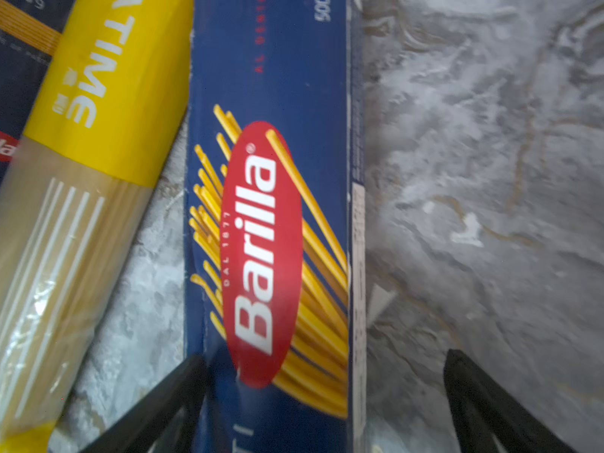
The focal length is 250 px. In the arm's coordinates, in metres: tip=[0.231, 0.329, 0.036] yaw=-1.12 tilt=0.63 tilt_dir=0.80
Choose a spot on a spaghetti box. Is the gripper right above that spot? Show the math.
Spaghetti box: at (275, 168)
Where the gripper would land: (319, 366)
Offset right in the picture ≈ -0.011 m
Offset up in the picture ≈ 0.066 m
Picture right, in the arm's axes = (cos(yaw), sin(yaw)) = (cos(-1.12), sin(-1.12)) = (0.436, -0.900)
Picture up, in the arm's axes = (-sin(yaw), cos(yaw)) = (0.900, 0.436)
Move = offset right × picture right + offset up × picture up = -0.011 × (0.436, -0.900) + 0.066 × (0.900, 0.436) = (0.055, 0.039) m
New position = tip + move = (0.231, 0.329) + (0.055, 0.039) = (0.286, 0.368) m
Distance to move = √(0.055² + 0.039²) = 0.067 m
Lined up (within 0.02 m)? 0.067 ≥ 0.02, so no
